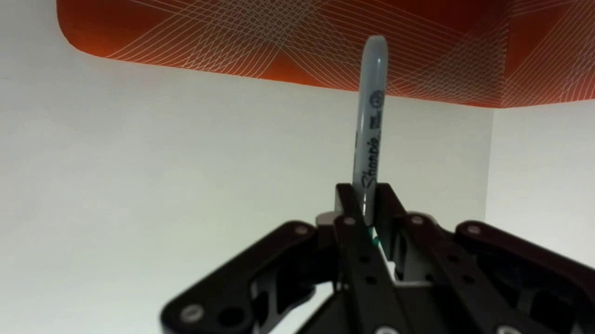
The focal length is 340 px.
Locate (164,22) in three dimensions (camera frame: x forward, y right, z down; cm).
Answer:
(74.7, -29.7, -31.8)

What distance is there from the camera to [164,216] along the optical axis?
0.915m

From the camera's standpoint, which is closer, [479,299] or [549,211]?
[479,299]

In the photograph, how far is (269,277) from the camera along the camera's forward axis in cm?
10.0

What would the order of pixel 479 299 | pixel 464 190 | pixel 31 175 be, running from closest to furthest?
1. pixel 479 299
2. pixel 31 175
3. pixel 464 190

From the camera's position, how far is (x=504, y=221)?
123.9 centimetres

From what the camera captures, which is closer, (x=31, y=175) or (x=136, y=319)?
(x=31, y=175)

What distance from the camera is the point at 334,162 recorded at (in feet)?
3.460

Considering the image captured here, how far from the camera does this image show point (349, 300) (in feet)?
0.277

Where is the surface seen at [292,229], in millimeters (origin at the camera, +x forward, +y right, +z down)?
(120, -3, 22)

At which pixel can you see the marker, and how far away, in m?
(370, 116), 0.150 m

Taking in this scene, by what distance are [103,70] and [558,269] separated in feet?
3.112

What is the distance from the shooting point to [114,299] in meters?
0.902

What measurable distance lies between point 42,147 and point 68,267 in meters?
0.303

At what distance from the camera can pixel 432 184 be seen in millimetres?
1198

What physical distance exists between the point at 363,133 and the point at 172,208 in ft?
2.826

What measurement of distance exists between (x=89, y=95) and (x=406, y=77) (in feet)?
2.683

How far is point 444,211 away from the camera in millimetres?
1232
